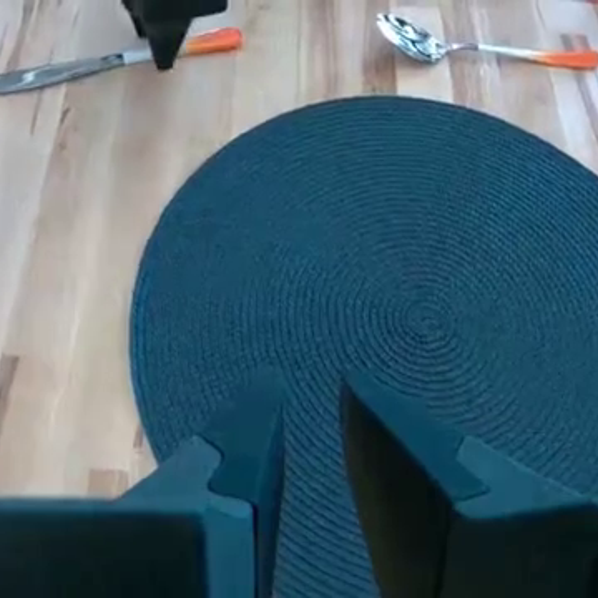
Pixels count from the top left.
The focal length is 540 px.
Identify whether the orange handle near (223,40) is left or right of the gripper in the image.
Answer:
Left!
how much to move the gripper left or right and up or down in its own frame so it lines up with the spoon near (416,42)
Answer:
11.2 centimetres to the right and 11.0 centimetres up
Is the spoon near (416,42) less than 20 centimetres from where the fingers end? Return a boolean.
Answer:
False
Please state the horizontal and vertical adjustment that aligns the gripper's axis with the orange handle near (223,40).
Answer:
5.1 centimetres to the left and 10.9 centimetres up
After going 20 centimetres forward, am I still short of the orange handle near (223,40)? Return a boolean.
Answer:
True
